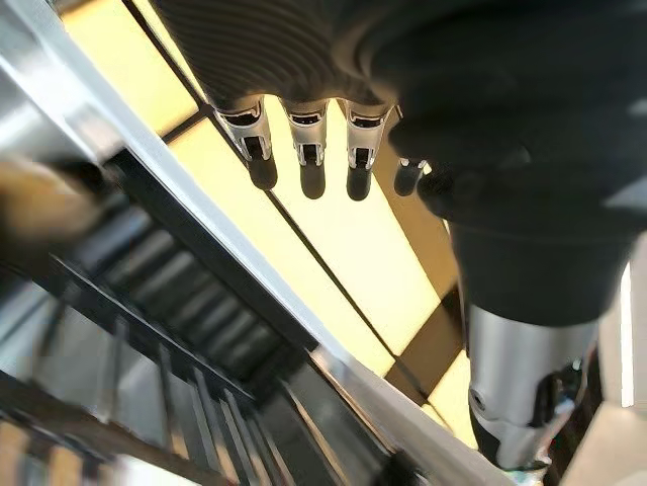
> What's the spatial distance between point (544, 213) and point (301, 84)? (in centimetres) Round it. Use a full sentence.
Going straight from point (544, 213) to point (301, 84) covers 6 centimetres.
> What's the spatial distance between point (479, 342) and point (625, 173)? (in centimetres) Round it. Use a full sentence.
Going straight from point (479, 342) to point (625, 173) covers 5 centimetres.
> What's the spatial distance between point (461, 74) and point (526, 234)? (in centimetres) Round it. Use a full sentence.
Going straight from point (461, 74) to point (526, 234) covers 3 centimetres.
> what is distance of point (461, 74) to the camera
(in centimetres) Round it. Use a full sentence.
The estimated depth of point (461, 74) from the camera is 5 centimetres.
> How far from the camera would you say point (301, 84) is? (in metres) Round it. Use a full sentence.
Point (301, 84) lies at roughly 0.08 metres from the camera.
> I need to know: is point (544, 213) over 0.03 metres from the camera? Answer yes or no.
Yes
